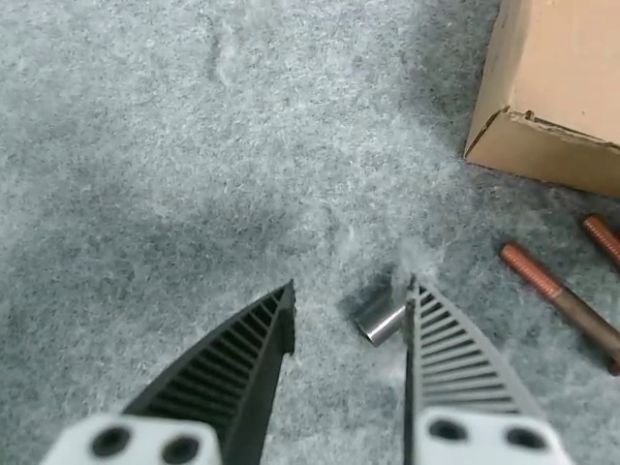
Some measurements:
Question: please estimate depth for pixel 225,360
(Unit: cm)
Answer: 10.2 cm

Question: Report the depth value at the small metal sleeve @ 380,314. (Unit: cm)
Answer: 18.8 cm

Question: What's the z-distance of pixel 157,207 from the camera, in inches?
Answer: 8.3 in

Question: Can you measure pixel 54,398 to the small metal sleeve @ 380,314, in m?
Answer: 0.147 m

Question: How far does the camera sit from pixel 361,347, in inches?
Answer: 7.5 in

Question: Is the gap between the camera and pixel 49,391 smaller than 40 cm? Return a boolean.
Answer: true

